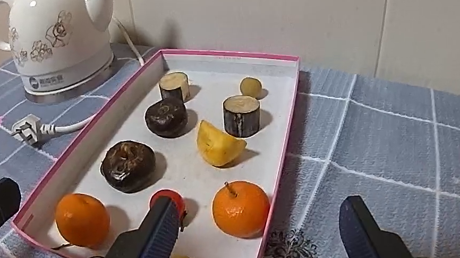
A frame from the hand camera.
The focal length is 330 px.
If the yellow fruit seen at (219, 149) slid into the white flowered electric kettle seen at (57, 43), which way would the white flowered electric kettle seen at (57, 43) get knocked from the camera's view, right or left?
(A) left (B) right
A
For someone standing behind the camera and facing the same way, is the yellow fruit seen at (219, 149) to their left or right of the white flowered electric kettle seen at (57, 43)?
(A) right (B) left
A
